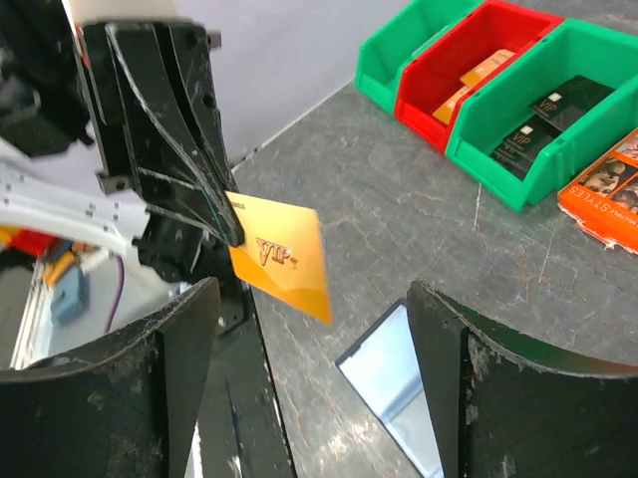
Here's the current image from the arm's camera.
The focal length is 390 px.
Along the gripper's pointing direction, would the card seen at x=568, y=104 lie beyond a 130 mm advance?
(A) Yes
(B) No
(A)
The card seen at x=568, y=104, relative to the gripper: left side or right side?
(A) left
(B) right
(B)
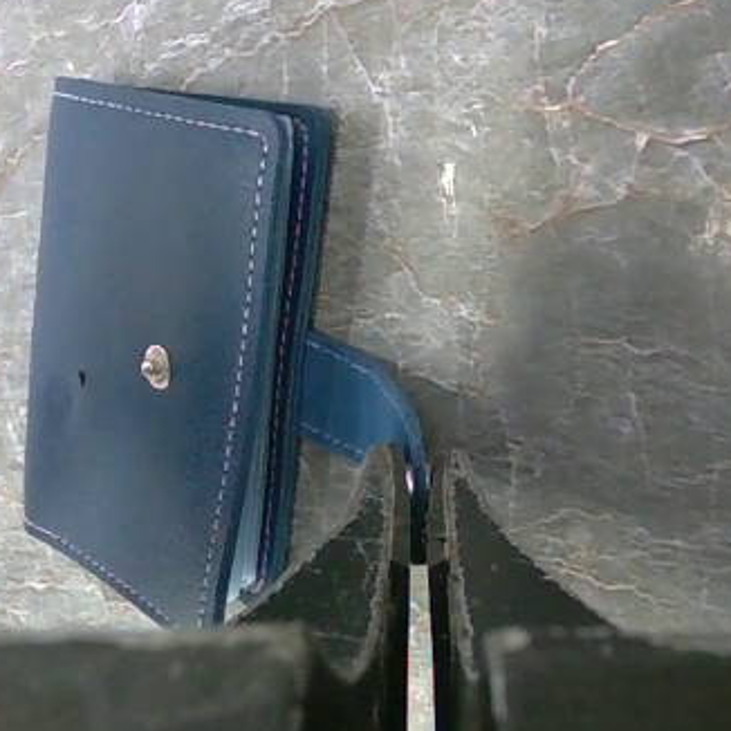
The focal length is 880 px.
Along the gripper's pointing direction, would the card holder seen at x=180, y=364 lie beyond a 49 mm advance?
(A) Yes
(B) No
(B)
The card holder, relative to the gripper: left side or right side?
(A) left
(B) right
(A)
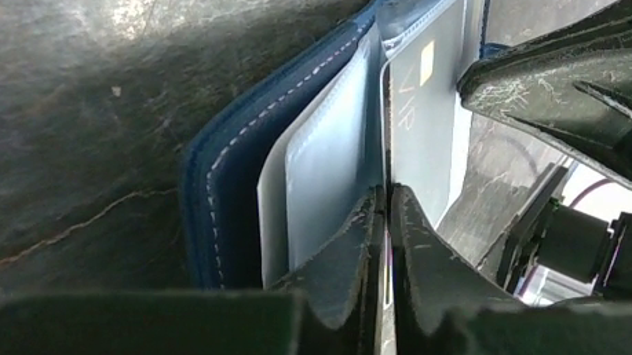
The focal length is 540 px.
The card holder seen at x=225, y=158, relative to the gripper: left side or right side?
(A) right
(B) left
(B)
